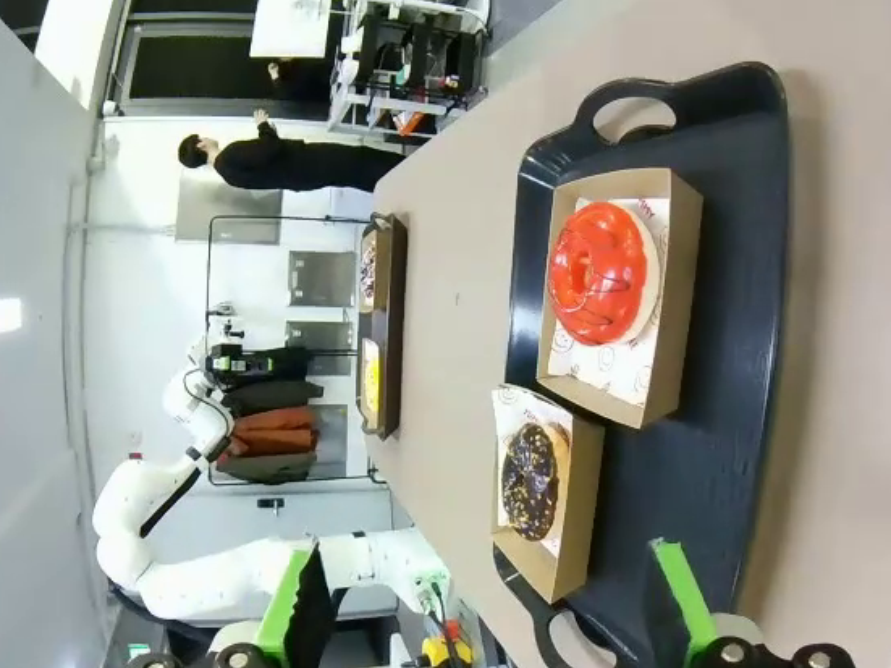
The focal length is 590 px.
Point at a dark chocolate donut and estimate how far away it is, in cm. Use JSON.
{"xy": [534, 479], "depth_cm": 44.9}
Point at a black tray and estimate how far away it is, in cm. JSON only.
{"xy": [746, 400], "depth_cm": 28.6}
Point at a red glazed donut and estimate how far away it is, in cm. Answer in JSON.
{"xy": [603, 270], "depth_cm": 34.5}
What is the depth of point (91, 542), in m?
3.779
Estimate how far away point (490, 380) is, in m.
0.616
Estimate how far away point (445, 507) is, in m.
0.761
